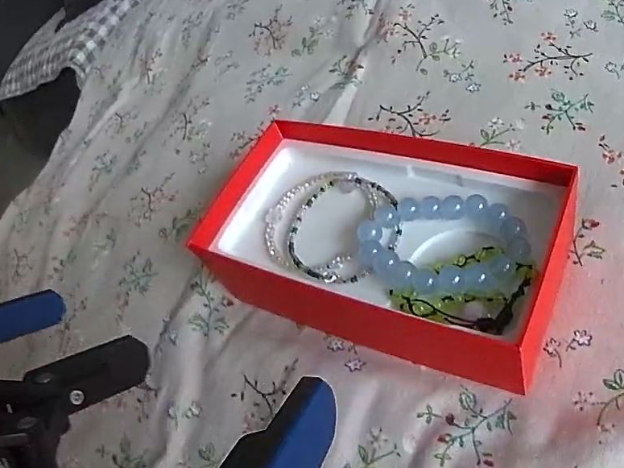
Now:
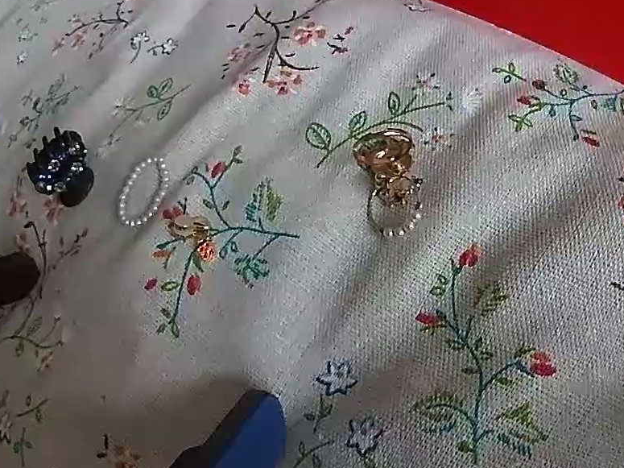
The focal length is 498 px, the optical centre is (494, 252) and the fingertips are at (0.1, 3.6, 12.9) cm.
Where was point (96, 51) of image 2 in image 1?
[143, 417]
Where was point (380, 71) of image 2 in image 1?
[347, 433]
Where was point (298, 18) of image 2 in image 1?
[277, 390]
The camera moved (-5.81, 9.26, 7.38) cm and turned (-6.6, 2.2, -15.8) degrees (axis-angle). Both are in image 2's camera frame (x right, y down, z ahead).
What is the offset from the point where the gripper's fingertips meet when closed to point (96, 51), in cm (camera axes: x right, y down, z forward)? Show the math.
Match in image 1: (143, 417)
Lens distortion: too large to triangulate
Estimated depth ≈ 14.5 cm
Right of the camera ≈ -16.7 cm
Down from the camera ≈ -8.4 cm
Offset = (right, down, depth) − fingertips = (-16.7, -8.4, 14.5) − (0.1, 3.6, 12.9) = (-16.8, -12.0, 1.6) cm
Is that point where the fingertips would close? no
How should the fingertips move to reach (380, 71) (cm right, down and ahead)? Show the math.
Match in image 1: (347, 433)
Lens distortion: too large to triangulate
Estimated depth ≈ 14.5 cm
Right of the camera ≈ -3.6 cm
Down from the camera ≈ -5.6 cm
Offset = (right, down, depth) − fingertips = (-3.6, -5.6, 14.5) − (0.1, 3.6, 12.9) = (-3.7, -9.2, 1.6) cm
Is that point where the fingertips would close? no
